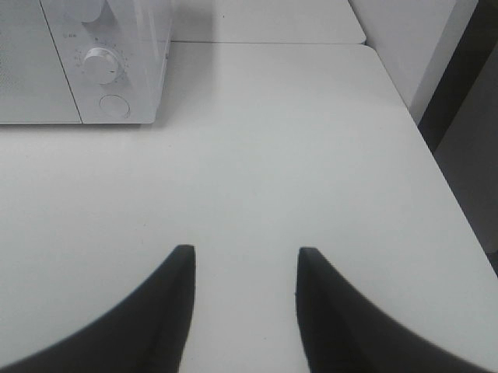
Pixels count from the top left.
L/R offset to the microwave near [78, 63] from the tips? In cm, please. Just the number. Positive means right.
-18.5
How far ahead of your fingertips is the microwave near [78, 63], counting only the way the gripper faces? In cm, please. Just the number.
36.1
